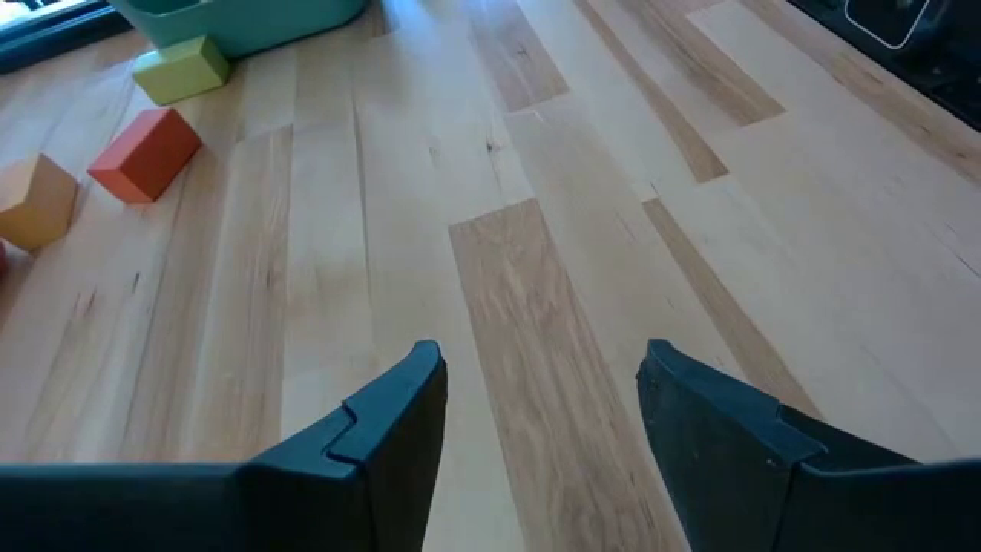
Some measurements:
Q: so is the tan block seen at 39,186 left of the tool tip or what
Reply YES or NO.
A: YES
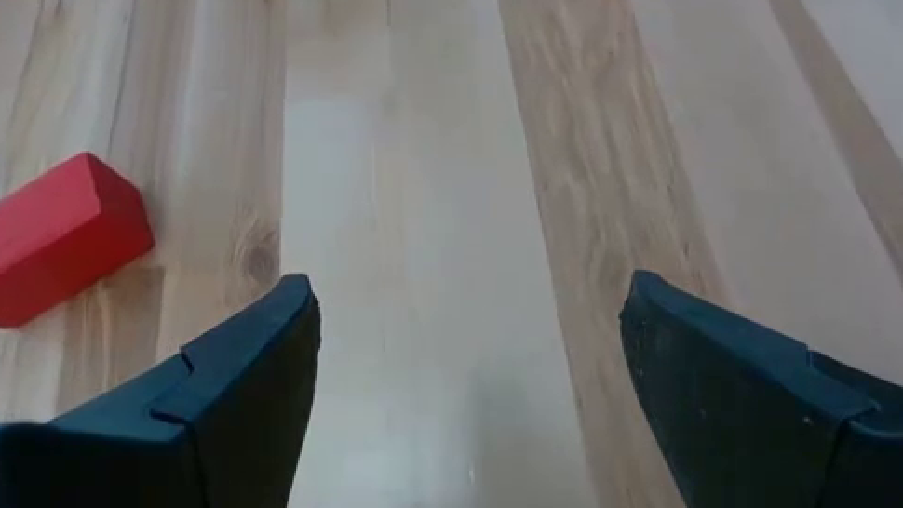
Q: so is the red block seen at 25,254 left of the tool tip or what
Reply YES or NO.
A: YES
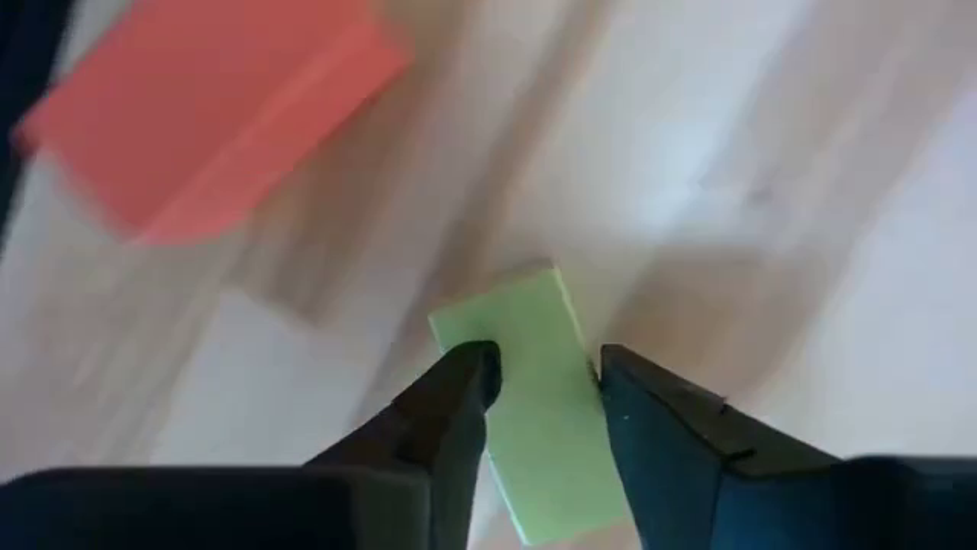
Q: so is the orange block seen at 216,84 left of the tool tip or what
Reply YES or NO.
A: YES
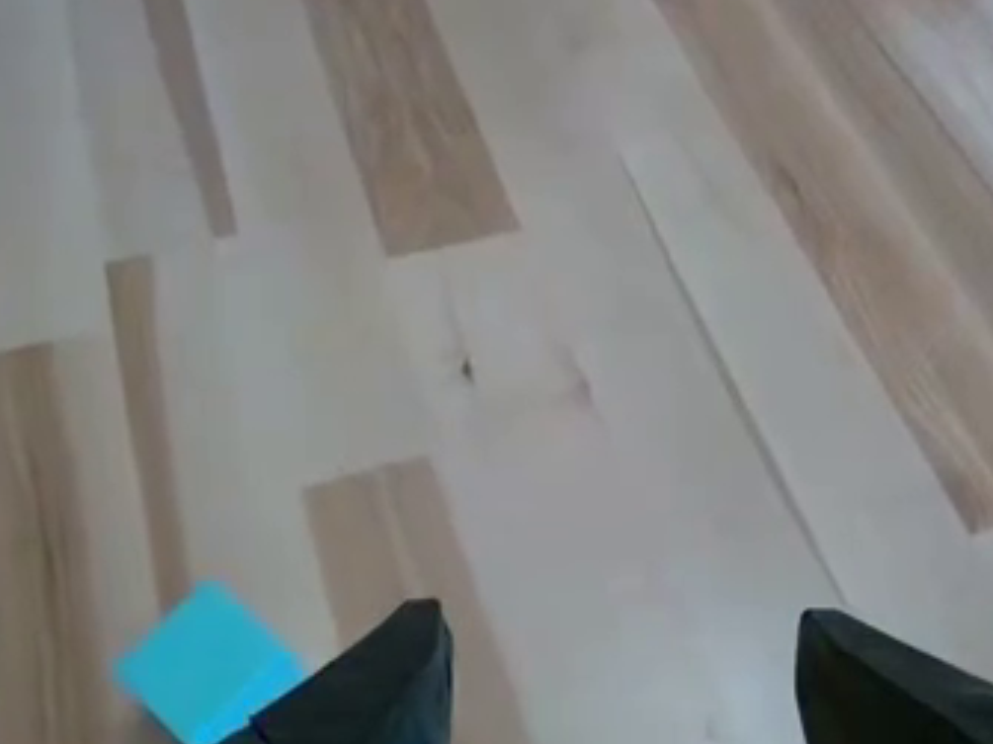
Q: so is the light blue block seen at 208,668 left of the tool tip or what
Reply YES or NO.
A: YES
